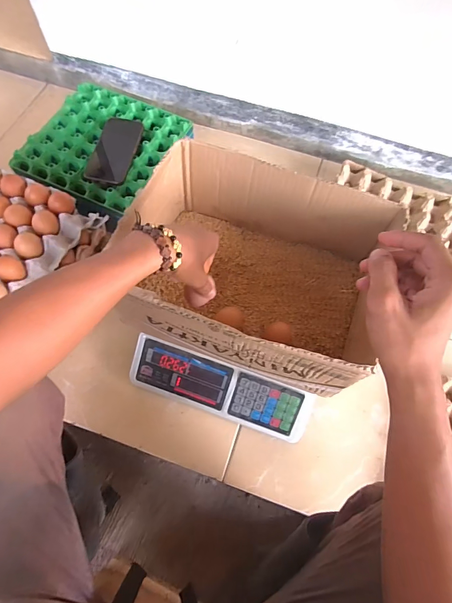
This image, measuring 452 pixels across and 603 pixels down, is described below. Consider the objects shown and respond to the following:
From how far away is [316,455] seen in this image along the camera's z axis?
620 mm

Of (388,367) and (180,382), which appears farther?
(180,382)

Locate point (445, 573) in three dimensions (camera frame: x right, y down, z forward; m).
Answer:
(0.152, 0.188, 0.243)

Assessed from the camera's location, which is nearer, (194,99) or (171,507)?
(171,507)

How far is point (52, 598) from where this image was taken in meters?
0.33

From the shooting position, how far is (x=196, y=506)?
0.69m

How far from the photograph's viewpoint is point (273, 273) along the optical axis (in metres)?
0.61

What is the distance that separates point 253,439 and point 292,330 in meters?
0.22

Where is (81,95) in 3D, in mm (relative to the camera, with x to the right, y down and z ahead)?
(-334, -477, 809)

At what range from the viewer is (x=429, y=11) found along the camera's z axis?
2.090 feet

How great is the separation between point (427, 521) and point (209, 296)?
0.33 meters

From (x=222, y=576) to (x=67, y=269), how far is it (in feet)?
2.18

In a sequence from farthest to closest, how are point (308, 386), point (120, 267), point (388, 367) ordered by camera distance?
point (308, 386) > point (120, 267) > point (388, 367)

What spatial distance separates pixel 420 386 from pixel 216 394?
396 millimetres

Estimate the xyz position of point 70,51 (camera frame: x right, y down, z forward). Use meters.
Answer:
(-0.403, -0.648, 0.907)

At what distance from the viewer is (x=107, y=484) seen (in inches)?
27.27

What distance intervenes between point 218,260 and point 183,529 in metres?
0.52

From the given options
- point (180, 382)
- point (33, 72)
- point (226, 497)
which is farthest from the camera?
point (33, 72)

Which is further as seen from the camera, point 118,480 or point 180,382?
point 118,480

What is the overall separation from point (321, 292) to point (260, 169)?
226 mm

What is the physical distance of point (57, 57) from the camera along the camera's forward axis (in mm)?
937

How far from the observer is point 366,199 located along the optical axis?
523 mm

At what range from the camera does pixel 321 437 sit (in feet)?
2.03
